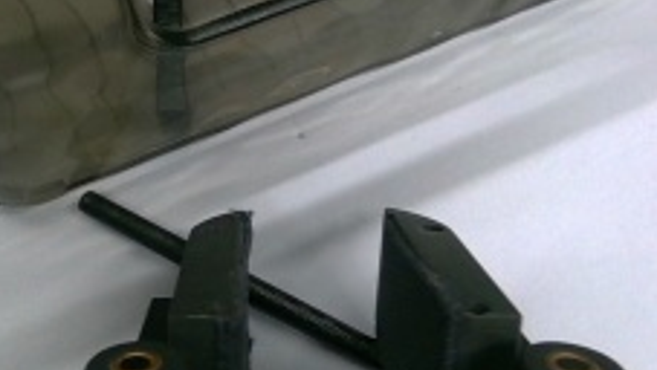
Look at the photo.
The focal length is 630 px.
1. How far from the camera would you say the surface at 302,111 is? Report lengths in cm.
13.3 cm
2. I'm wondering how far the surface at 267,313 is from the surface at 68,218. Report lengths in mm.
43 mm
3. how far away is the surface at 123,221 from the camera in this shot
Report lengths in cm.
11.6 cm
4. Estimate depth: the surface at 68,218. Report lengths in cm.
11.7 cm
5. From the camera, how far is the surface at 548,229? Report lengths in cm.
12.8 cm
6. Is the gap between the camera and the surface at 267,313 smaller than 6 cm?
no
